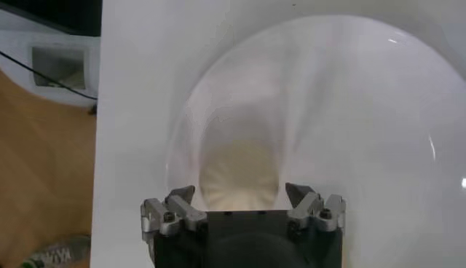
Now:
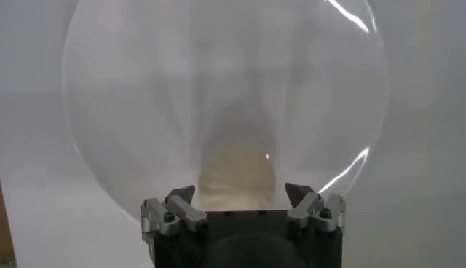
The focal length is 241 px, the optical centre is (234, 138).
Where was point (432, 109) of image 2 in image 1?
out of view
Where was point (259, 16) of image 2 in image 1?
[358, 109]
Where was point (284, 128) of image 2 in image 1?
[364, 221]
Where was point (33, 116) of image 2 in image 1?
[133, 169]
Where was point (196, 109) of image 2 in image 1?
[280, 188]
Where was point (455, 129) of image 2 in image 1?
out of view
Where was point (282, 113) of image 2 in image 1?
[364, 206]
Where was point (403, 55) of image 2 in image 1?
out of view
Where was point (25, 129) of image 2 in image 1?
[124, 180]
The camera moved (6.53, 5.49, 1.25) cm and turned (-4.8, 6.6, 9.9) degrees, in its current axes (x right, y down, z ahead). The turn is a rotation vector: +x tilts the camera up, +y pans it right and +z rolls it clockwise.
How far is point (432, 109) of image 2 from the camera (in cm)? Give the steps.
In image 1: out of view, so can't triangulate
Depth: about 28.4 cm
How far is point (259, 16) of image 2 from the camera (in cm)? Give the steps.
In image 1: (358, 109)
Lens distortion: small
With the camera's turn undone = (358, 109) rotated by (4.8, -6.6, -9.9) degrees = (318, 72)
Parallax in x = 318 - 259 = 59 px
Pixels from centre = 318 - 234 = 84 px
Depth = (focal length * move right - pixels from centre * move ahead) / parallax = (241 * 6.53 - 84 * 1.25) / 59 = (1573.73 - 105) / 59 = 1468.73 / 59 = 24.9 cm
